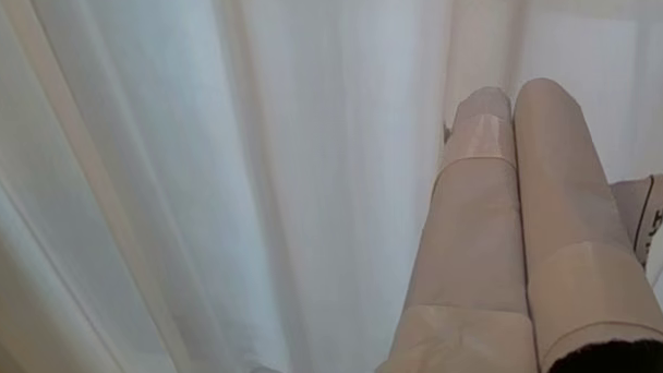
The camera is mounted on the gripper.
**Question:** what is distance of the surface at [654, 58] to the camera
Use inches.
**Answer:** About 22.1 inches.

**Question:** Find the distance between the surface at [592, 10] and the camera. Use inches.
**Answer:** About 21.5 inches.

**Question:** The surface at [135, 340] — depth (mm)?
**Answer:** About 1033 millimeters.

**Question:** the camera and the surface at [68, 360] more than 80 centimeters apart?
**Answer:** Yes.

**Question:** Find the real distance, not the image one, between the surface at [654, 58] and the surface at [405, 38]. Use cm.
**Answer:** About 21.6 centimeters.

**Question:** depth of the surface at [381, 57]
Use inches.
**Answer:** About 24.1 inches.

